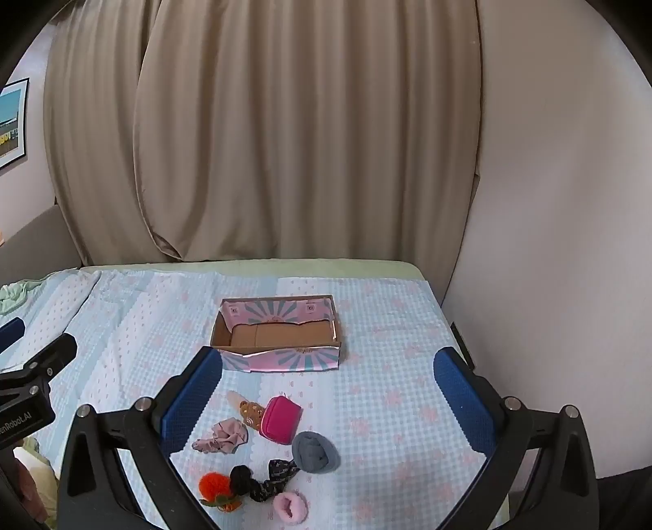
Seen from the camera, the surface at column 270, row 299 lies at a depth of 0.672 m.
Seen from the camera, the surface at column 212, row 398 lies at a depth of 0.513 m.
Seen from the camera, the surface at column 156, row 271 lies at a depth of 0.921 m.
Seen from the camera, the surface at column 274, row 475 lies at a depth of 0.350 m.
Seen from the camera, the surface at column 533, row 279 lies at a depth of 0.527 m.
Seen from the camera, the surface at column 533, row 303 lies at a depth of 0.521 m.
